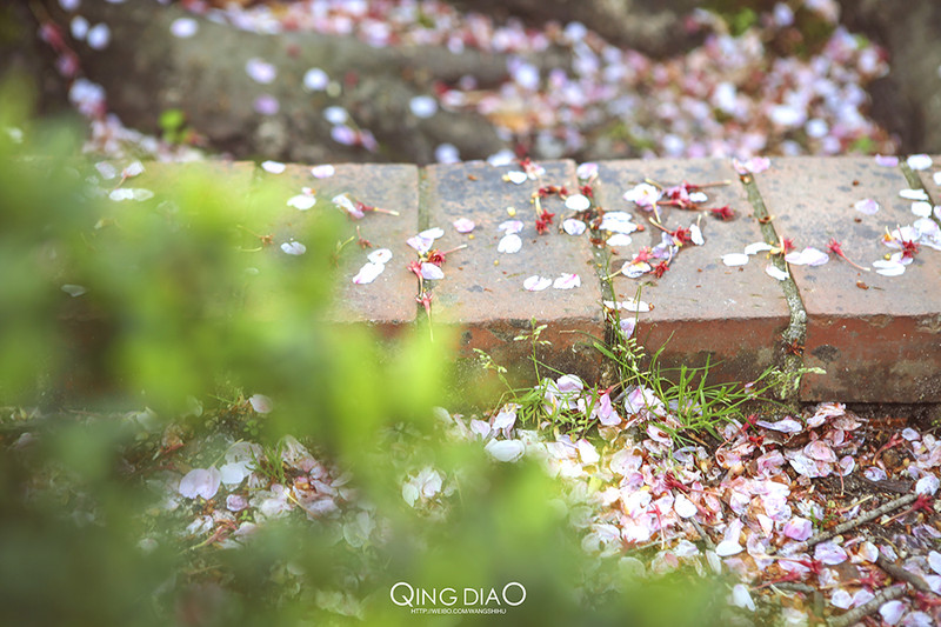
<question>how far away is pixel (919, 306) from the red brick seen at (701, 274)
Reply in plain English.</question>
<answer>About 13.6 centimeters.</answer>
<question>Give me the depth of the red brick seen at (701, 274). Reply in plain English.</question>
<answer>70.6 centimeters from the camera.</answer>
<question>Give me the depth of pixel (599, 406). Reply in plain English.</question>
<answer>The depth is 69.7 centimeters.</answer>
